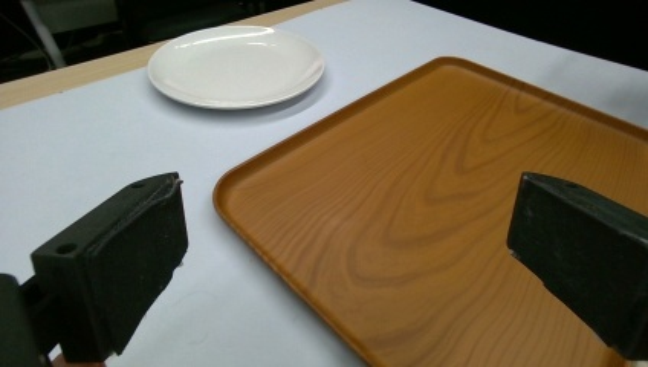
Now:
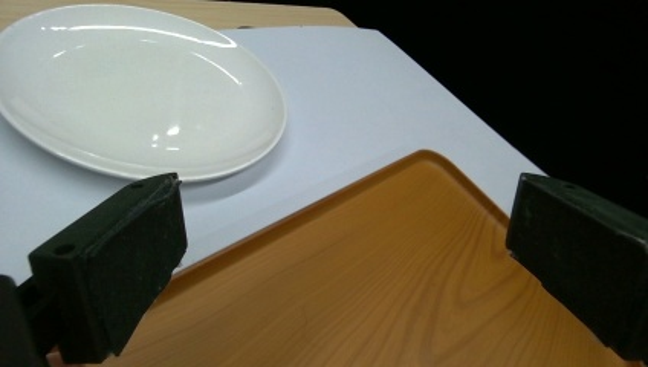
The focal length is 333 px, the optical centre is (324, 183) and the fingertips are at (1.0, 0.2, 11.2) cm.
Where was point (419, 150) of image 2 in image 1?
[436, 58]
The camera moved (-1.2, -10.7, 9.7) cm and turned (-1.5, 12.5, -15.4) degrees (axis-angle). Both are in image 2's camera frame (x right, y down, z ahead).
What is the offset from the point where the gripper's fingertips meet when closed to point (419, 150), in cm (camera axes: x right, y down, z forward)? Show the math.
Same point in image 1: (436, 58)
Lens distortion: small
With the camera's turn undone = (436, 58) rotated by (1.5, -12.5, 15.4) degrees = (389, 79)
Shift in y = 79 - 150 = -71 px
Pixels from centre = 79 - 183 = -104 px
Depth = (focal length · move down - pixels from centre · move ahead) / shift = (333 · (-10.7) - (-104) · 9.7) / (-71) = (-3563.1 - (-1008.8)) / (-71) = -2554.3 / (-71) = 36.0 cm
Right of the camera = (x - centre x) · depth / focal length = (419 - 324) · 36.0 / 333 = 10.3 cm
Down from the camera = (y - centre y) · depth / focal length = (150 - 183) · 36.0 / 333 = -3.6 cm
Offset = (right, down, depth) - fingertips = (10.3, -3.6, 36.0) - (1.0, 0.2, 11.2) = (9.3, -3.8, 24.8) cm
Between the fingers? no
